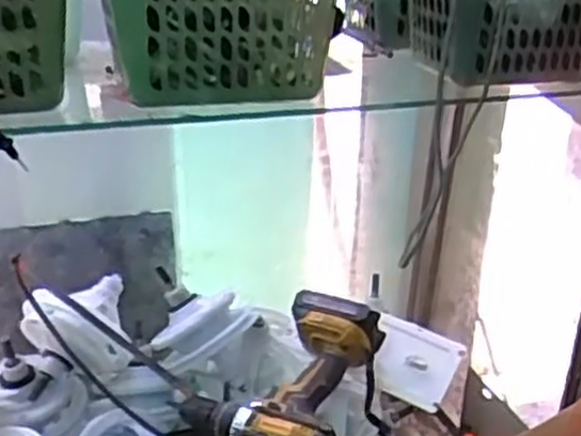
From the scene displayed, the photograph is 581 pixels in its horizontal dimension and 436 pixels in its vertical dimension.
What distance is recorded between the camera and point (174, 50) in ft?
2.110

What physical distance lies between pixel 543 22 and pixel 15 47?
47.4 cm

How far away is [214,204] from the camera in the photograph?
1.120m

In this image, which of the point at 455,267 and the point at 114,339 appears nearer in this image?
the point at 114,339

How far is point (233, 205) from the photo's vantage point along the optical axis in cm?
113.4

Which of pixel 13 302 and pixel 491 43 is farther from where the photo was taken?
pixel 13 302

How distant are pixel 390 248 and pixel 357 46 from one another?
42.3 centimetres

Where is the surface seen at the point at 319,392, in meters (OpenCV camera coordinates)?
(0.036, 0.216, 0.969)

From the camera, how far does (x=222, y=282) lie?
3.935 feet

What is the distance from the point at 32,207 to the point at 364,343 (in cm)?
57.3

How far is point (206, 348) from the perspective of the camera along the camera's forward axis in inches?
40.92

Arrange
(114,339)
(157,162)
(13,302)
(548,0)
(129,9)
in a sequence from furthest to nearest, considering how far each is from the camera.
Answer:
(157,162) → (13,302) → (114,339) → (548,0) → (129,9)

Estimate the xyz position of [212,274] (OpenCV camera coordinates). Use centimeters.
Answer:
(-11.6, 8.4, 118.6)

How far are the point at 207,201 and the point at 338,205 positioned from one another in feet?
0.695

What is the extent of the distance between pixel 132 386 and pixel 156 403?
40mm

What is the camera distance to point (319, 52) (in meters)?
0.676

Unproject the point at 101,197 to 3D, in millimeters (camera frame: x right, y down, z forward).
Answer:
(-295, -32, 1275)

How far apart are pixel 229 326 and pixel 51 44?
1.668 feet

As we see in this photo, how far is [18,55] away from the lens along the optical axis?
608 millimetres

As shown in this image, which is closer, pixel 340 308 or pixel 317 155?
pixel 340 308

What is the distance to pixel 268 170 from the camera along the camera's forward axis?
1.117 m

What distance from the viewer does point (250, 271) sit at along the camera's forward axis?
47.98 inches

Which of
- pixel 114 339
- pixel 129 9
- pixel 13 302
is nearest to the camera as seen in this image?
pixel 129 9
